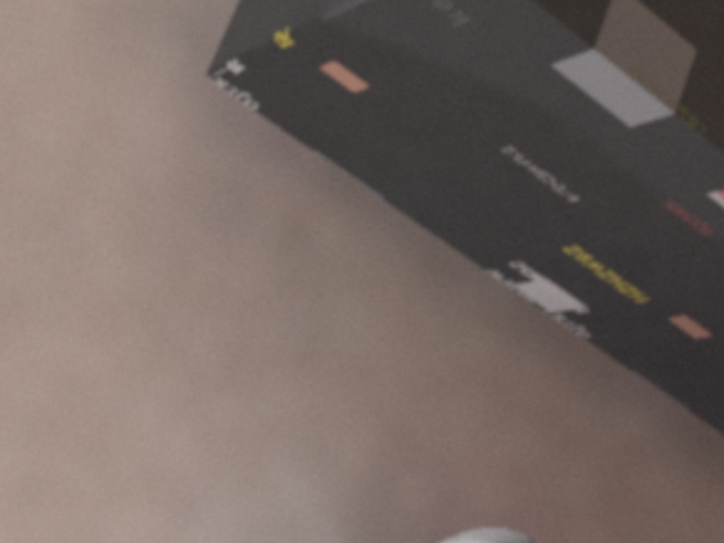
Question: Pixel (x=660, y=425) is how far from the camera? Tell me briefly.
Answer: The depth is 0.362 meters.

Question: Need to know the nearer one: pixel (x=521, y=425) or pixel (x=581, y=11). Tell me briefly.
Answer: It's pixel (x=581, y=11).

Question: Estimate depth: pixel (x=373, y=521). Tell me briefly.
Answer: Somewhere near 0.298 meters.

Question: Depth reading at pixel (x=283, y=395)? Tell me briefly.
Answer: Roughly 0.293 meters from the viewpoint.

Question: I'd like to know the distance between pixel (x=373, y=521) and pixel (x=442, y=492). Tell me briefly.
Answer: Around 0.020 meters, point to point.

Question: Distance from pixel (x=581, y=11) to pixel (x=454, y=489)? Tell me briefly.
Answer: Somewhere around 0.117 meters.

Question: From where this photo was taken, how far away is pixel (x=442, y=492)? Tell me briefly.
Answer: About 0.312 meters.

Question: Estimate the distance that separates pixel (x=521, y=425) and pixel (x=283, y=395). Tell me briefly.
Answer: Looks like 0.063 meters.

